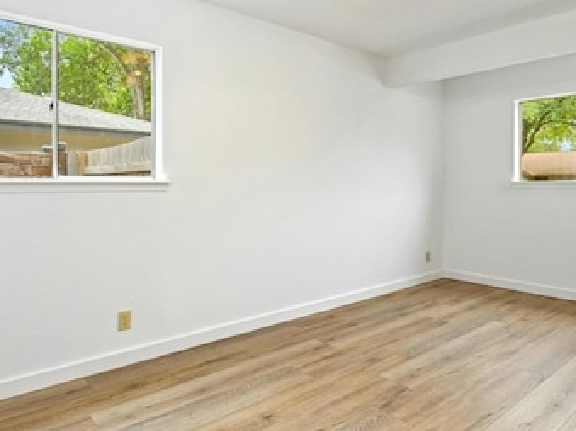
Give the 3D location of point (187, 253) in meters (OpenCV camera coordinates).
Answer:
(-0.70, 0.25, 3.23)

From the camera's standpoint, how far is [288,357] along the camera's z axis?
3092mm

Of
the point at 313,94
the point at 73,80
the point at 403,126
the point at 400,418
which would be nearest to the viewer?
the point at 400,418

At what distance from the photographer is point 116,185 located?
2867 mm

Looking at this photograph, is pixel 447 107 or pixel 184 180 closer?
pixel 184 180

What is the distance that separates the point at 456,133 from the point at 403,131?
813 mm

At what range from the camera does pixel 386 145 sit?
4.69m

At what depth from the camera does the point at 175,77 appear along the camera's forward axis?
3068 millimetres

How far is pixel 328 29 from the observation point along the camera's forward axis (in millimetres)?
3759

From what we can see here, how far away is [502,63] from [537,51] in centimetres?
30

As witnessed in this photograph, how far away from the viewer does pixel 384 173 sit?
4.69 m

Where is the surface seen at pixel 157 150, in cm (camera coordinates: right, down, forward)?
(-88, -46, 308)

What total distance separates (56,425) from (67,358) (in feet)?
1.70

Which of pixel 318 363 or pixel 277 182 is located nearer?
pixel 318 363

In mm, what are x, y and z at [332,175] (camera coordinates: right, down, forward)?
(419, -387, 4177)

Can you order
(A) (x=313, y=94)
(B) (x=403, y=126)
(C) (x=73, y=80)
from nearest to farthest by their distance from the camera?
(C) (x=73, y=80) → (A) (x=313, y=94) → (B) (x=403, y=126)

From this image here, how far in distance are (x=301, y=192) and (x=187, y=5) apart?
1.72 m

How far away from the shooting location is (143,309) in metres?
3.04

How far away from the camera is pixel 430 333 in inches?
139

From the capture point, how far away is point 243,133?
3477 millimetres

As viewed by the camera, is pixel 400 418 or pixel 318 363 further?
pixel 318 363

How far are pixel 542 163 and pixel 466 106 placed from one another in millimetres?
1070

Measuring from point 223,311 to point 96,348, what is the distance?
2.99 feet
